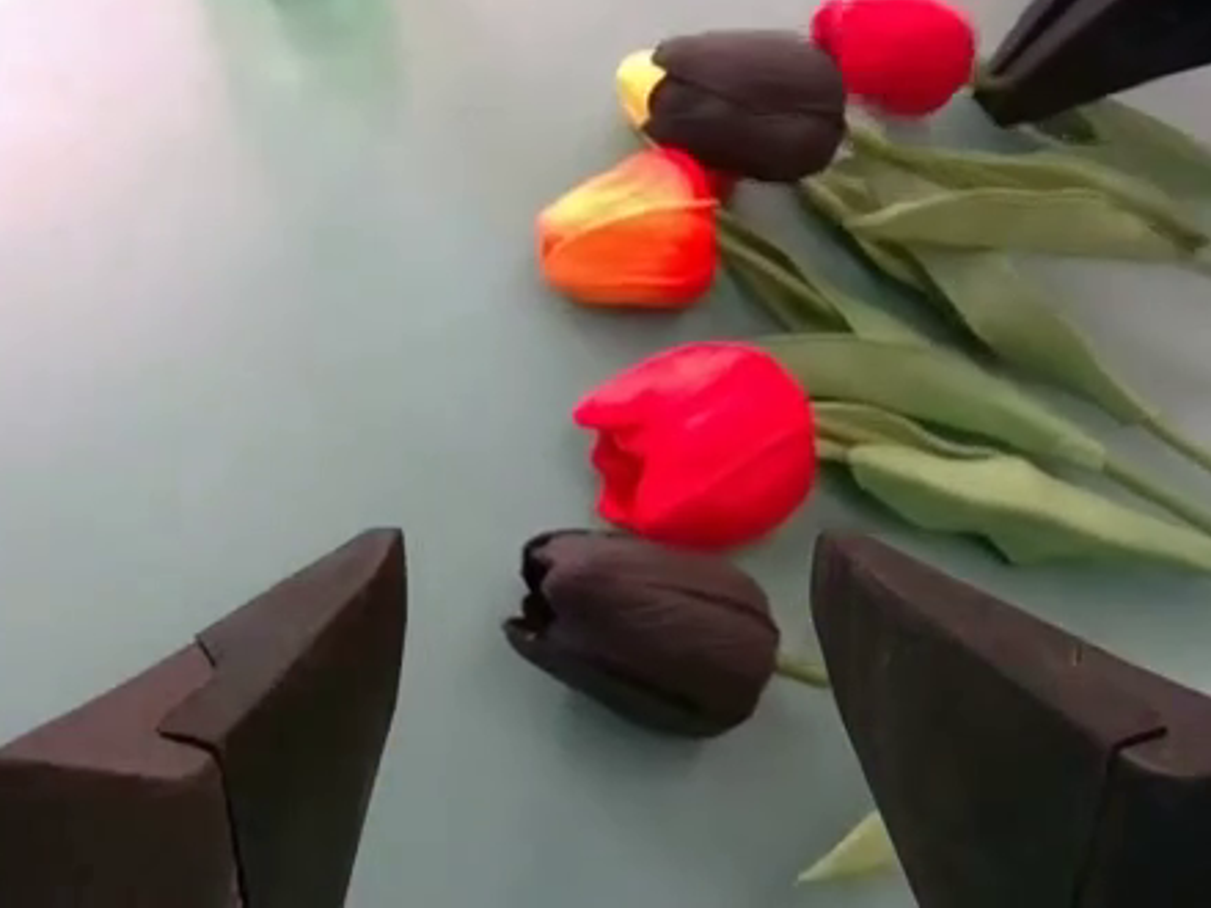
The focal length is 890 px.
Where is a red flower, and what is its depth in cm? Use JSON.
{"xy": [703, 458], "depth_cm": 17.8}
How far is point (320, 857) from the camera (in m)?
0.077
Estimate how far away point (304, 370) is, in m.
0.196
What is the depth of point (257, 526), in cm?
17.5
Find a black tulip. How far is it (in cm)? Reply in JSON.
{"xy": [648, 628], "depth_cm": 14.7}
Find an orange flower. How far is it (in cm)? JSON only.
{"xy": [628, 229], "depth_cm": 20.1}
